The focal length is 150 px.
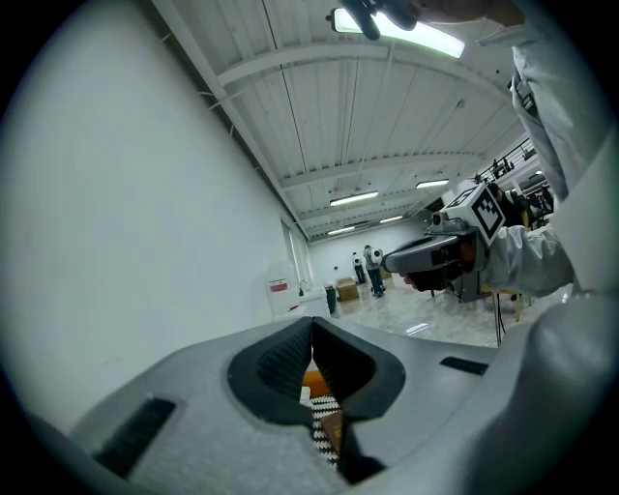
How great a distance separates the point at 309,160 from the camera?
2.114m

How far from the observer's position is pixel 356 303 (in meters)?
3.767

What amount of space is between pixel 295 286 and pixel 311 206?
9.571 ft

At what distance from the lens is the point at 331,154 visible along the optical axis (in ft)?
6.808

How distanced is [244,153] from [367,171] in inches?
79.96

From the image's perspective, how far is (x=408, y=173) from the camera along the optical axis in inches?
114.80

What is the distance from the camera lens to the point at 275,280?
50.45 inches

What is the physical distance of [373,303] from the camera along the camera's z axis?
132.02 inches

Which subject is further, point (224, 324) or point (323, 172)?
point (323, 172)

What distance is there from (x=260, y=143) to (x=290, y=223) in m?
2.282

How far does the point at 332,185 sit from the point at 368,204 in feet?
5.172

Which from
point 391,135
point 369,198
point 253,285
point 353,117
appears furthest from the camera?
point 369,198

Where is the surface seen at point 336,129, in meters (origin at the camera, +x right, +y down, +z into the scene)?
(0.357, -1.560, 1.598)

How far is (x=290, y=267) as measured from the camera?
1.356 metres

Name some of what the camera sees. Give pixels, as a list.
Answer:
- book (331,430)

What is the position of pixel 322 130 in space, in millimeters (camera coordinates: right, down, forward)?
(177, -1518, 1585)

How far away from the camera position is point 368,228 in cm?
489.9

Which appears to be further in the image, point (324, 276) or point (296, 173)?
point (324, 276)
